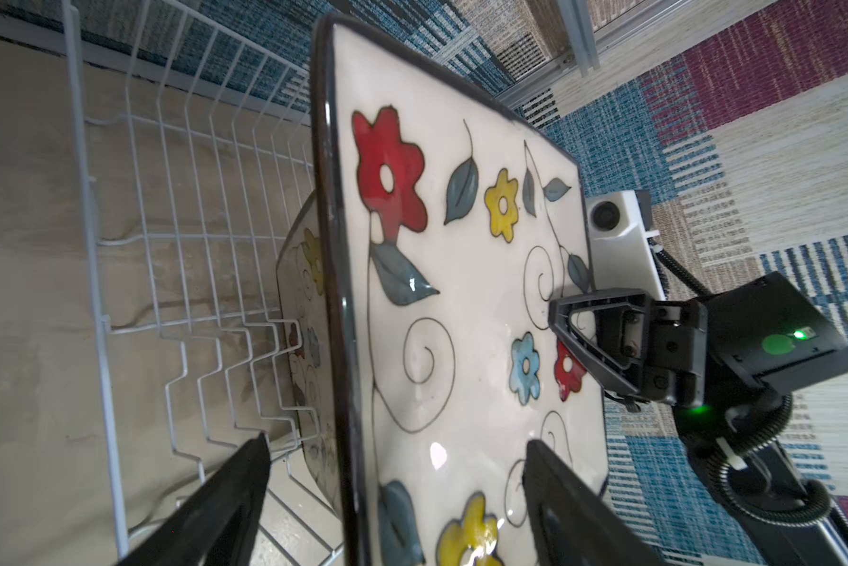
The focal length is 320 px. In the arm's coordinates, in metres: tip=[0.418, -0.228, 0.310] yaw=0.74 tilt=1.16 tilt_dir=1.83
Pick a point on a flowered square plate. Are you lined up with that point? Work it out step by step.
Flowered square plate: pixel (449, 230)
Going straight down, the gripper lands at: (387, 460)
Offset right in the image ~ 0.014 m
Offset up in the image ~ 0.076 m
Image right, in the arm's axes = (cos(yaw), sin(yaw)) = (cos(0.74), sin(0.74)) = (0.738, 0.674)
Image up, in the arm's axes = (-sin(yaw), cos(yaw)) = (-0.674, 0.738)
Move = offset right * image right + offset up * image up = 0.014 * (0.738, 0.674) + 0.076 * (-0.674, 0.738) = (-0.041, 0.066) m
New position = tip + move = (0.418, -0.228) + (-0.041, 0.066) = (0.377, -0.162) m
Length of the move = sqrt((-0.041)**2 + 0.066**2) = 0.078 m
Lined up (within 0.02 m)? 0.078 >= 0.02, so no
